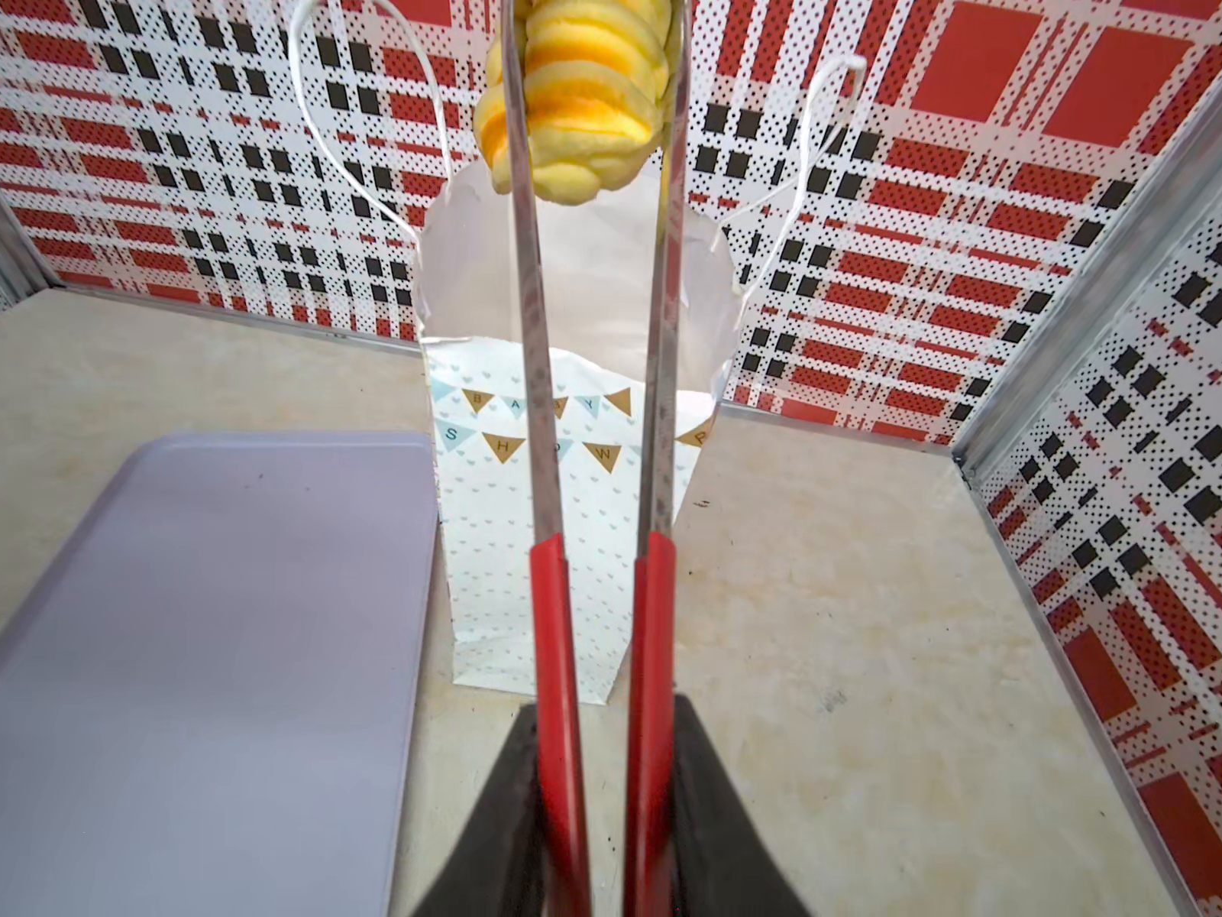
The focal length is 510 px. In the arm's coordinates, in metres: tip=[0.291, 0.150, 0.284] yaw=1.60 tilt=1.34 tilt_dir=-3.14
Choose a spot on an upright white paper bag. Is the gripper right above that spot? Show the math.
Upright white paper bag: at (496, 556)
Spot straight below the gripper: (598, 741)
Error right in the picture ≈ -0.042 m
Error up in the picture ≈ 0.129 m
Picture right, in the arm's axes = (cos(yaw), sin(yaw)) = (cos(1.60), sin(1.60)) = (-0.029, 1.000)
Picture up, in the arm's axes = (-sin(yaw), cos(yaw)) = (-1.000, -0.029)
Move = error right * picture right + error up * picture up = -0.042 * (-0.029, 1.000) + 0.129 * (-1.000, -0.029) = (-0.128, -0.046) m
Goal = tip + move = (0.291, 0.150) + (-0.128, -0.046) = (0.163, 0.104) m
Length of the move = sqrt((-0.128)^2 + (-0.046)^2) = 0.136 m
Lined up (within 0.02 m)? 0.136 >= 0.02, so no
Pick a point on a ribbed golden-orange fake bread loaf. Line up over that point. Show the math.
Ribbed golden-orange fake bread loaf: at (579, 105)
Spot straight below the gripper: (598, 741)
Error right in the picture ≈ -0.013 m
Error up in the picture ≈ 0.110 m
Picture right, in the arm's axes = (cos(yaw), sin(yaw)) = (cos(1.60), sin(1.60)) = (-0.029, 1.000)
Picture up, in the arm's axes = (-sin(yaw), cos(yaw)) = (-1.000, -0.029)
Move = error right * picture right + error up * picture up = -0.013 * (-0.029, 1.000) + 0.110 * (-1.000, -0.029) = (-0.110, -0.016) m
Goal = tip + move = (0.291, 0.150) + (-0.110, -0.016) = (0.181, 0.134) m
Length of the move = sqrt((-0.110)^2 + (-0.016)^2) = 0.111 m
Lined up before the move (within 0.02 m)? 0.111 >= 0.02, so no
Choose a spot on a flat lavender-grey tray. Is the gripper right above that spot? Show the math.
Flat lavender-grey tray: at (177, 635)
Spot straight below the gripper: (598, 741)
Error right in the picture ≈ -0.270 m
Error up in the picture ≈ 0.159 m
Picture right, in the arm's axes = (cos(yaw), sin(yaw)) = (cos(1.60), sin(1.60)) = (-0.029, 1.000)
Picture up, in the arm's axes = (-sin(yaw), cos(yaw)) = (-1.000, -0.029)
Move = error right * picture right + error up * picture up = -0.270 * (-0.029, 1.000) + 0.159 * (-1.000, -0.029) = (-0.151, -0.275) m
Goal = tip + move = (0.291, 0.150) + (-0.151, -0.275) = (0.140, -0.125) m
Length of the move = sqrt((-0.151)^2 + (-0.275)^2) = 0.314 m
Lined up (within 0.02 m)? 0.314 >= 0.02, so no
